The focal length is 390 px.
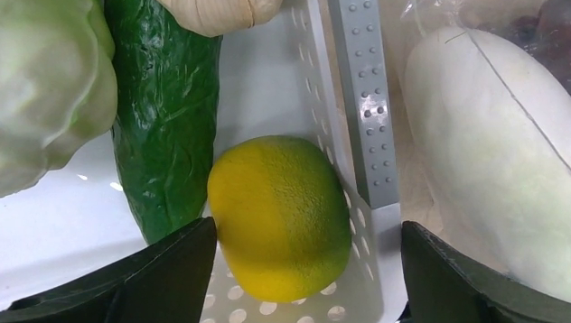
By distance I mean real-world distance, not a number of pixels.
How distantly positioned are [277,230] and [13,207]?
0.14 meters

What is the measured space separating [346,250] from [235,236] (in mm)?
49

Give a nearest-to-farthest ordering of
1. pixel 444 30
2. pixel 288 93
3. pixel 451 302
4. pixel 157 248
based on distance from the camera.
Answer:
pixel 451 302 → pixel 157 248 → pixel 444 30 → pixel 288 93

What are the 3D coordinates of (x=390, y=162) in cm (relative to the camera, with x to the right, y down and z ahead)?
(3.5, 0.0, 12.7)

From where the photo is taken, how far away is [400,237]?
0.14 meters

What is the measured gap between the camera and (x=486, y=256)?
0.464 ft

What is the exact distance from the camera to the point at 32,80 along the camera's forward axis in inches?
4.08

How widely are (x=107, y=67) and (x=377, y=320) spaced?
13.8cm

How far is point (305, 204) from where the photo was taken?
15.2 cm

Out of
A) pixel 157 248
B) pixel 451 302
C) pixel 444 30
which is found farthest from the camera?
pixel 444 30

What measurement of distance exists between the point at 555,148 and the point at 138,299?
128 mm

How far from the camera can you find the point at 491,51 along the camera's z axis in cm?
12.5

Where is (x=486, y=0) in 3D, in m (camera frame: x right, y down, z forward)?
(0.105, -0.084, 0.192)

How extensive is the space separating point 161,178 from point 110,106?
0.04 metres

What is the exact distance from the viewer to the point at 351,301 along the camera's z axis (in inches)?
6.84

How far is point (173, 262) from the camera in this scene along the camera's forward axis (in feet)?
0.36

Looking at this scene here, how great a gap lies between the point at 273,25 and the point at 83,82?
9.3cm

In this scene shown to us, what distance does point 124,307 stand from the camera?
0.08 m

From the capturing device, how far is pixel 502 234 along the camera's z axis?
131 millimetres

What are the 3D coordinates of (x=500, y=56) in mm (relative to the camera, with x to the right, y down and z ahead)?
(73, -36, 124)

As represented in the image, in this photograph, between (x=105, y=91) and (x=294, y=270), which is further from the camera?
(x=294, y=270)

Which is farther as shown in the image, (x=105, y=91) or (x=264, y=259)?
(x=264, y=259)

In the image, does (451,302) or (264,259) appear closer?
(451,302)
